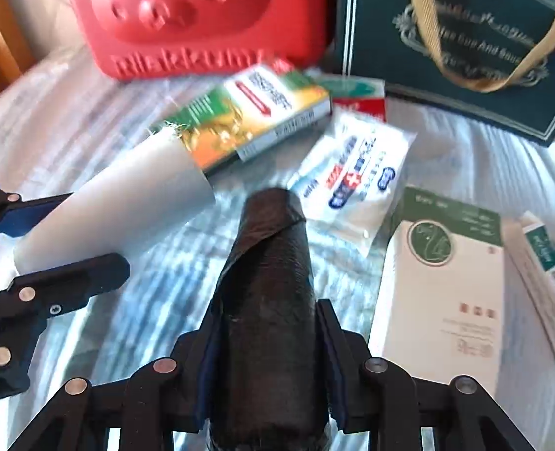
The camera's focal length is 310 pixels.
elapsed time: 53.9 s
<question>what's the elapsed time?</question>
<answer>53.9 s</answer>
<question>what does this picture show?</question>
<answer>A close-up from a gripper's camera of a dark wrapped roll on a striped cloth, with assorted small packages around it.</answer>
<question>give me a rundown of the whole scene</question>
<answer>A dark, shiny wrapped roll sits in the middle of a striped bluish cloth, with black gripper parts at the left and bottom edges and a white cylindrical piece by the left one. Behind it are a colorful box, a small white packet and a green and white package. A red molded item and a dark bag with a tan handle are at the back.</answer>
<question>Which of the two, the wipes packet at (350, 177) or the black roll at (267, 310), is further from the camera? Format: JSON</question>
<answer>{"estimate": "wipes packet"}</answer>
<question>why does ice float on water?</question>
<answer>Ice is less dense than liquid water because its molecules are spaced farther apart when frozen.</answer>
